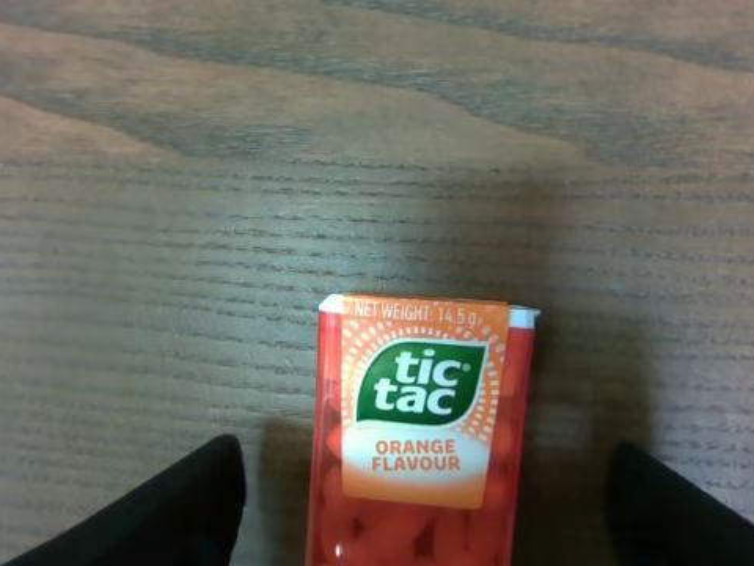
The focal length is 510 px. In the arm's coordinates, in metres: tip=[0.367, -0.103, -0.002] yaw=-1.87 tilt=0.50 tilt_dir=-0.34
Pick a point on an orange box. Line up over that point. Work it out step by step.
Orange box: at (421, 379)
Spot straight below the gripper: (414, 472)
Gap right in the image ≈ 0.001 m
Gap up in the image ≈ 0.020 m
Image right, in the arm's axes = (cos(yaw), sin(yaw)) = (cos(-1.87), sin(-1.87)) = (-0.295, -0.956)
Image up, in the arm's axes = (-sin(yaw), cos(yaw)) = (0.956, -0.295)
Move = gap right * image right + gap up * image up = 0.001 * (-0.295, -0.956) + 0.020 * (0.956, -0.295) = (0.019, -0.007) m
New position = tip + move = (0.367, -0.103) + (0.019, -0.007) = (0.386, -0.110) m
Distance to move = sqrt(0.019^2 + (-0.007)^2) = 0.02025 m
Lined up before the move (within 0.02 m)? 0.02025 >= 0.02, so no
